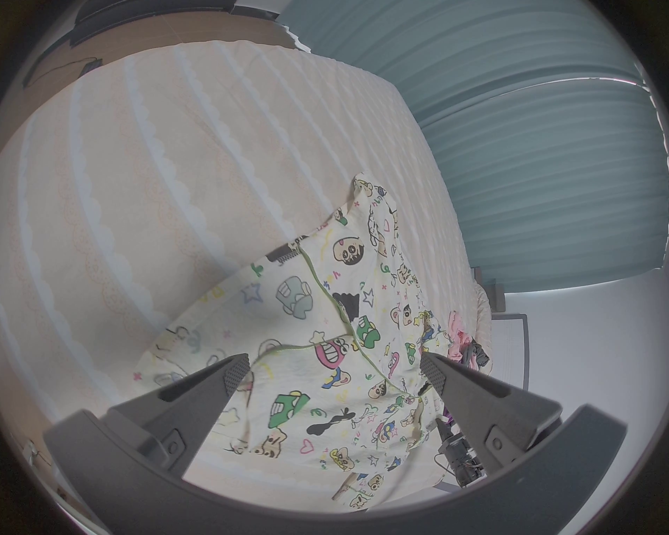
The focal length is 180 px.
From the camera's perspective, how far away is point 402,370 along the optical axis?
326mm

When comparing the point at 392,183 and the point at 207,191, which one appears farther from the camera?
the point at 392,183

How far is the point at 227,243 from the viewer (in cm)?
15.4

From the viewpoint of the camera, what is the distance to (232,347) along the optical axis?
0.458 ft

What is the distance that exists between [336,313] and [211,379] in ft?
0.560

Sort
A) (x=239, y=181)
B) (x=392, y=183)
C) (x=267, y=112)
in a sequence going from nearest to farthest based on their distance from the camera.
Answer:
(x=239, y=181)
(x=267, y=112)
(x=392, y=183)

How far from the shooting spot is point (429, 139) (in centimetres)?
104.4

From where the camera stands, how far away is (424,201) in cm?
55.3

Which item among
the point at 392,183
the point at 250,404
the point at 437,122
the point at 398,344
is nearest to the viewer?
the point at 250,404

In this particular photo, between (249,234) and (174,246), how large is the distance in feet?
0.234

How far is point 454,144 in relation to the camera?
0.970 metres

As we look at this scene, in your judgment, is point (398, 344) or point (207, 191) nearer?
point (207, 191)

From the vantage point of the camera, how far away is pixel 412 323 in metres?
0.377

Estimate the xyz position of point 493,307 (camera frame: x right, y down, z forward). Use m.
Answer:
(1.520, 0.378, 1.363)

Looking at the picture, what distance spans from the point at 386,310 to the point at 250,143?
1.044ft

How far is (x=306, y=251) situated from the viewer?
208 mm

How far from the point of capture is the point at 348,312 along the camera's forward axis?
232 mm

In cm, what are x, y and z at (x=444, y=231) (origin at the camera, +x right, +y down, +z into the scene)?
(46.3, -15.4, 68.9)

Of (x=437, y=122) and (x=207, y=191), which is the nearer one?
(x=207, y=191)

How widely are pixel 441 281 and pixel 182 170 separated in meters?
0.688

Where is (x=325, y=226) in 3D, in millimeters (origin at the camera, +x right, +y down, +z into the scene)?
(-12, -53, 234)

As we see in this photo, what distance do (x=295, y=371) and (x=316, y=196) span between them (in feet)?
0.716

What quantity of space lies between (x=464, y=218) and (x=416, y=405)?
147.1 cm
